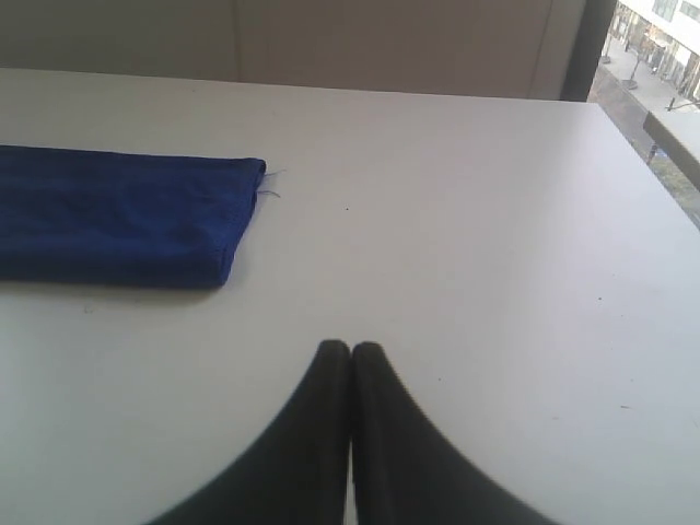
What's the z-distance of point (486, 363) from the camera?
33 centimetres
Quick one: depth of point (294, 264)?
40 centimetres
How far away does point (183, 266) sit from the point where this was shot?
37 centimetres
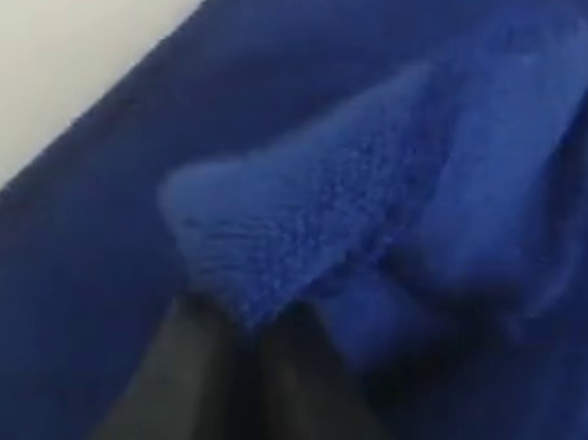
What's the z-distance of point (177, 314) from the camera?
11 centimetres
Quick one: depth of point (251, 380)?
11 centimetres
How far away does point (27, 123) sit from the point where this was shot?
24 centimetres
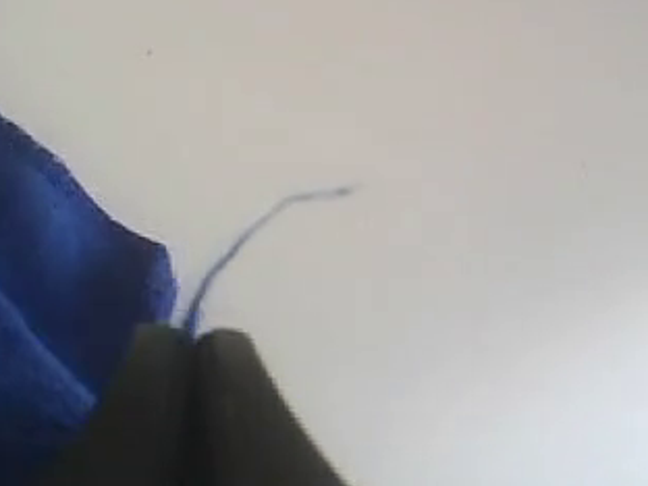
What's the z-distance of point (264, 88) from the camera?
27 centimetres
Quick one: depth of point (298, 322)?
25 centimetres
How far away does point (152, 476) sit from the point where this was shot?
9 centimetres
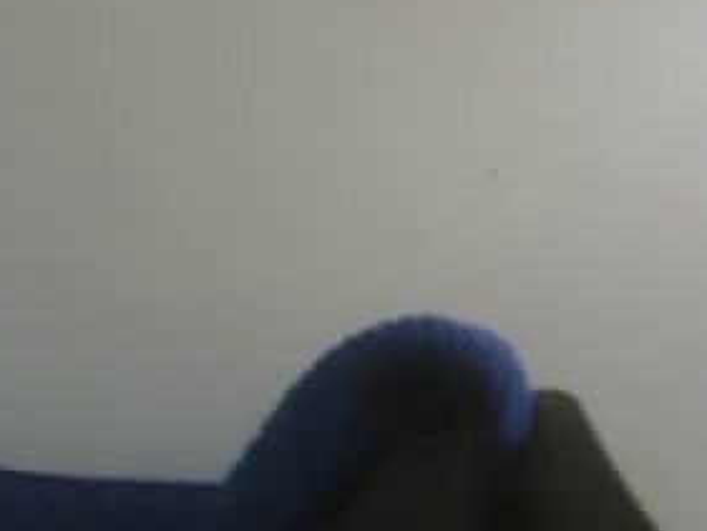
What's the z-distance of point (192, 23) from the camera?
16 centimetres
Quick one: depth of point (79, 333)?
15 centimetres
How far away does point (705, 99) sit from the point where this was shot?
17 centimetres
